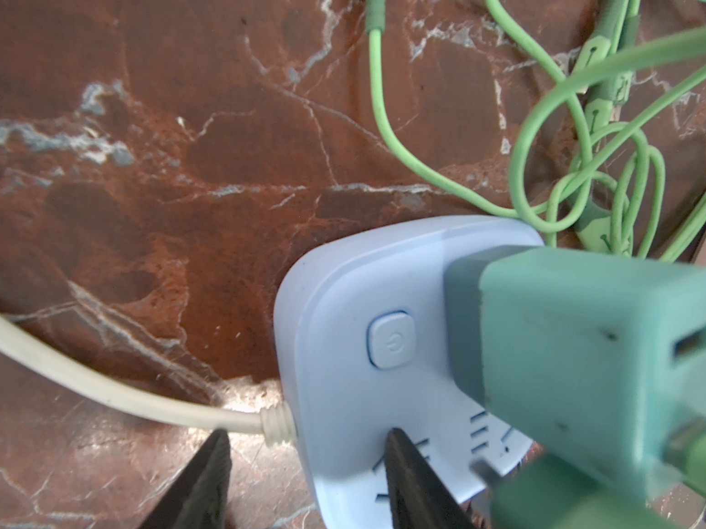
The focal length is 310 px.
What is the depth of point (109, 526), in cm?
10.3
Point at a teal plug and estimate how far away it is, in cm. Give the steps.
Pixel: (588, 338)
Opposite edges: (566, 460), (592, 253)
Apparent size = √((592 - 566)² + (460 - 253)²) = 209 px
Physical size ≈ 4.2 cm
Depth = focal length × physical size / apparent size = 310 × 4.2 / 209 = 6.2 cm
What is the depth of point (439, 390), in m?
0.099
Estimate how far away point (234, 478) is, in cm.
11.5
